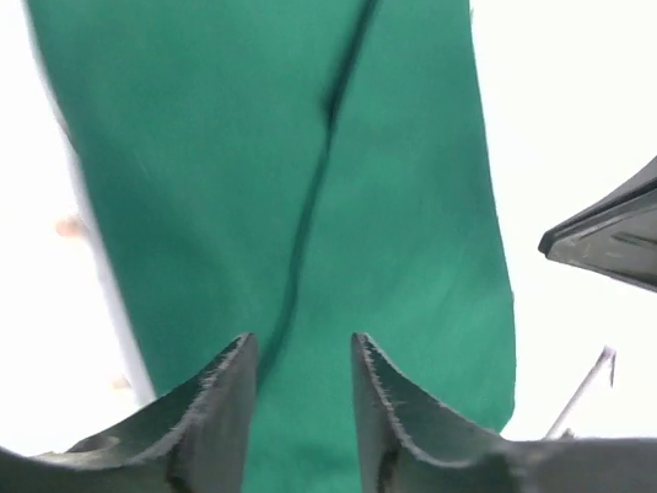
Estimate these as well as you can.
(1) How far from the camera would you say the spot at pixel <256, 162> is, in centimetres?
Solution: ~23.7 centimetres.
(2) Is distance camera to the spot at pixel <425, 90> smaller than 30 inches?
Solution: Yes.
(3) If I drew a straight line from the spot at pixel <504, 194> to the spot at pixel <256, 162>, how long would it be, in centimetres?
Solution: ~28.1 centimetres.
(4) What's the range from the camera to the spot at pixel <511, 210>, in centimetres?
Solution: ~45.6 centimetres.
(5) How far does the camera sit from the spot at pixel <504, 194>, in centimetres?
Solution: ~43.8 centimetres.
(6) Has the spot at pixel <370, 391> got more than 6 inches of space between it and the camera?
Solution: No.
